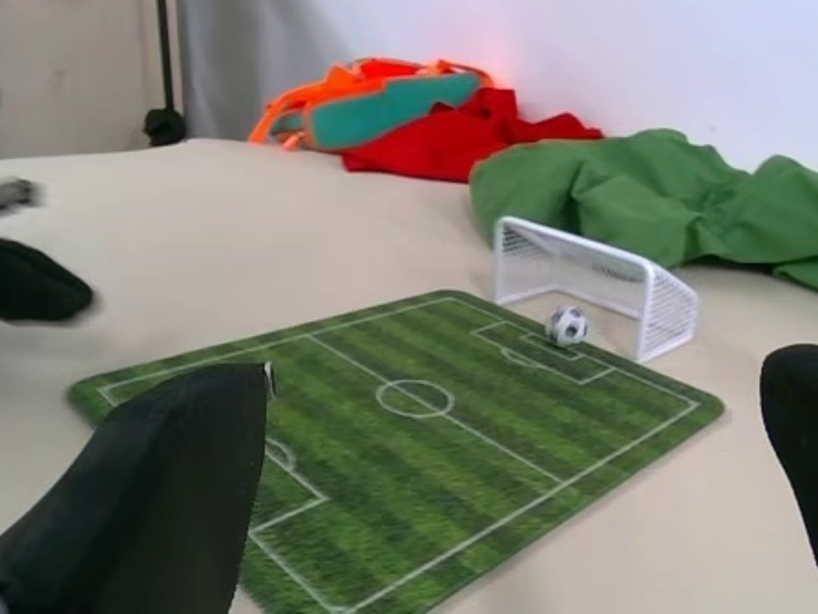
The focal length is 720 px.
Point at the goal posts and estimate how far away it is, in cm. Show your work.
Position in the image: (594, 278)
Edge pixels: (496, 249), (693, 331)
Apparent size = sqrt((693 - 496)**2 + (331 - 249)**2) = 213 px
Physical size ~ 12.5 cm
Depth = focal length * physical size / apparent size = 720 * 12.5 / 213 = 42.3 cm
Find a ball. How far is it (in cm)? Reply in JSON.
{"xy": [568, 328], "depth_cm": 40.4}
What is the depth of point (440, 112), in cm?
89.0
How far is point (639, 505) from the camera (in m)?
0.267
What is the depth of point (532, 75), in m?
1.015
